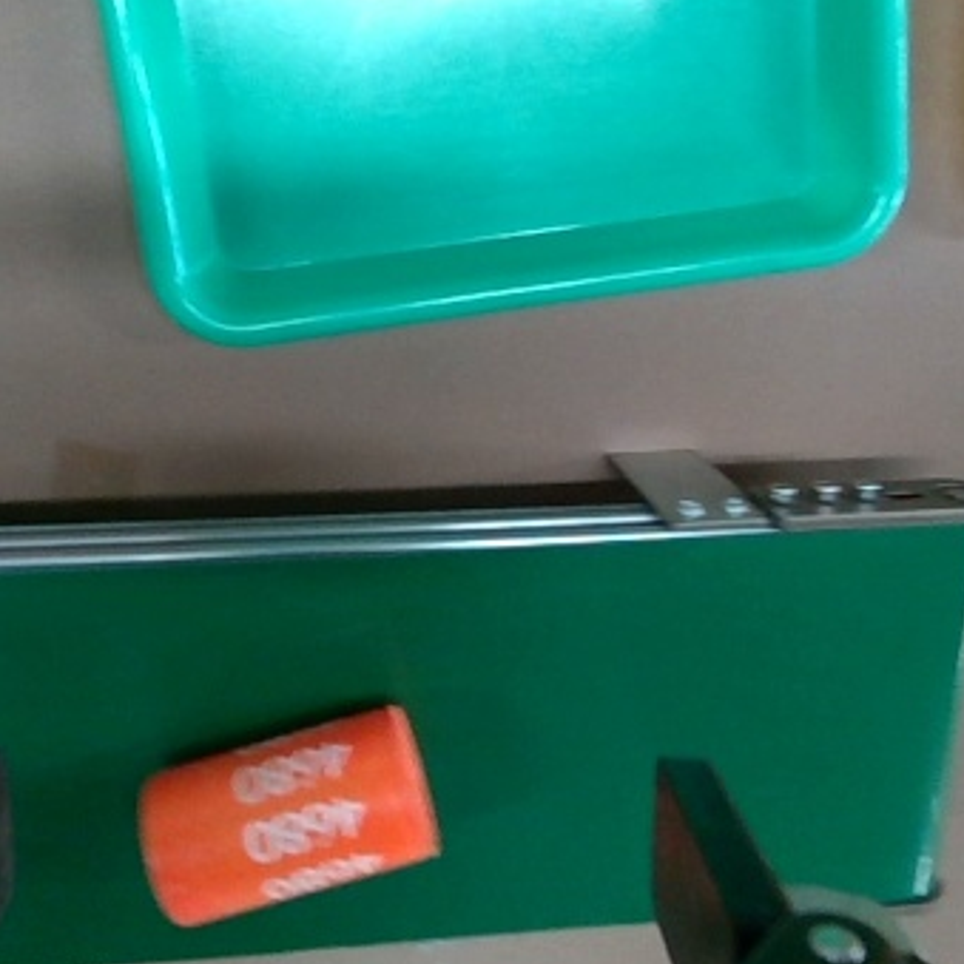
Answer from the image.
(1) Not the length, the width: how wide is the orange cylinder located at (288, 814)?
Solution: 48 millimetres
